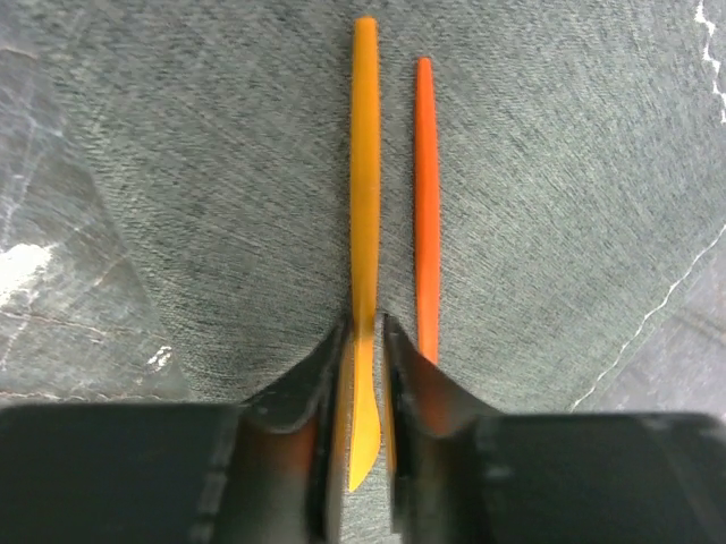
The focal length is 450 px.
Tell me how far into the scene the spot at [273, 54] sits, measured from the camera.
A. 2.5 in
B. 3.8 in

B

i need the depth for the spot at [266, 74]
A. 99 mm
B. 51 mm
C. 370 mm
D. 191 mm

A

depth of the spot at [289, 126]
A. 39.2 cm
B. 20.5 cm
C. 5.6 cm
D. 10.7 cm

D

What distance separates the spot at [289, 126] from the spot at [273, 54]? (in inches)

0.6 in

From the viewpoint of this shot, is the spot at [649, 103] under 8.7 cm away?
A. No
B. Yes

A

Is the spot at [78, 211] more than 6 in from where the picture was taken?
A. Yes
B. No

B

